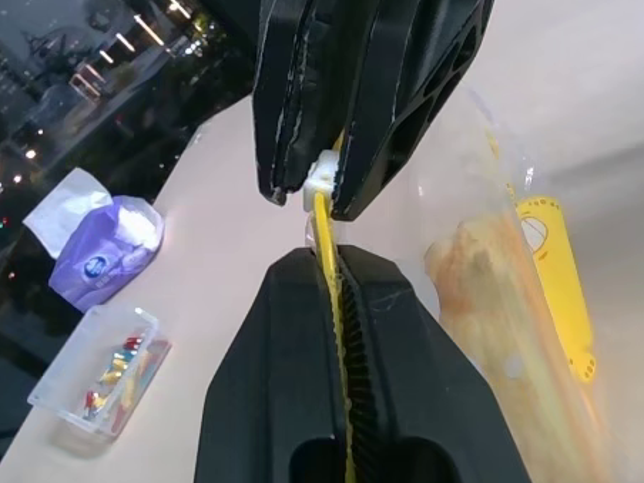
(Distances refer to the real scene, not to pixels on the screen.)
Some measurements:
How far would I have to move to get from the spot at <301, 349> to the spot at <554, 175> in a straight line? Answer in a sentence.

It comes to 10.3 in.

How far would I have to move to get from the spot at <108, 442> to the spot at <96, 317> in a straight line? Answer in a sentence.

It comes to 7.4 in.

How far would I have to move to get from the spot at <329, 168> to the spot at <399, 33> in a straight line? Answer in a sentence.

It comes to 1.0 in.

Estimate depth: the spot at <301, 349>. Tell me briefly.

Approximately 2.7 in.

